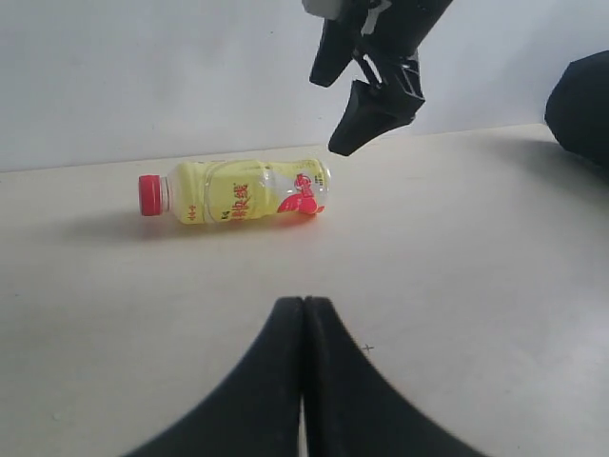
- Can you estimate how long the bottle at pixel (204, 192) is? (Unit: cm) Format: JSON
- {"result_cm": 19.1}
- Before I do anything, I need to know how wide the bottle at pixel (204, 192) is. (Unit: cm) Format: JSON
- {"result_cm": 6.2}
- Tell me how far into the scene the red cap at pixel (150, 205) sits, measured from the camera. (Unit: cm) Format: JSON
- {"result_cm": 45.9}
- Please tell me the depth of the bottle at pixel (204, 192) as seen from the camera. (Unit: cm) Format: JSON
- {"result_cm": 46.3}
